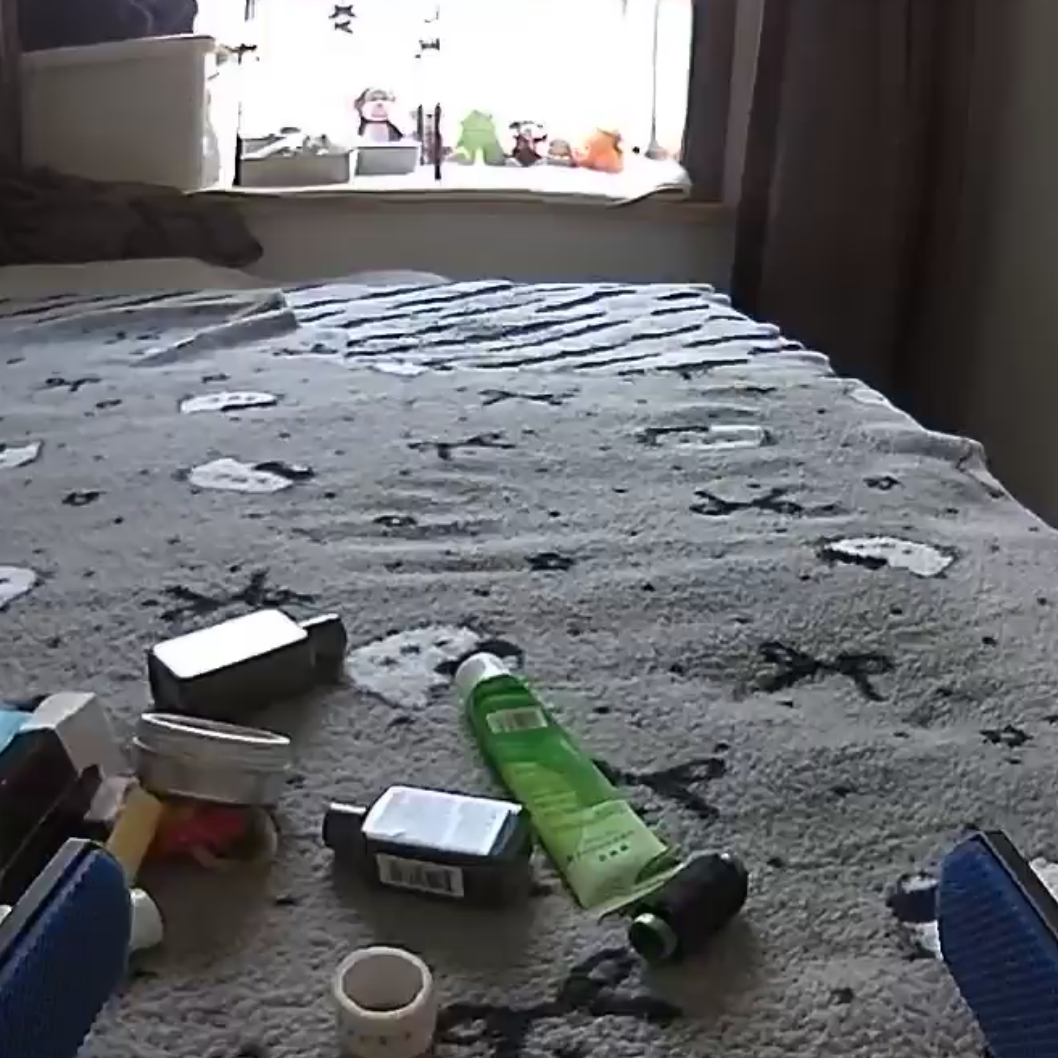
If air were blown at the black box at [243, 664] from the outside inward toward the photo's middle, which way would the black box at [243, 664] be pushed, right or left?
right
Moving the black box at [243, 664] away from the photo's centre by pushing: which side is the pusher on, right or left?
right
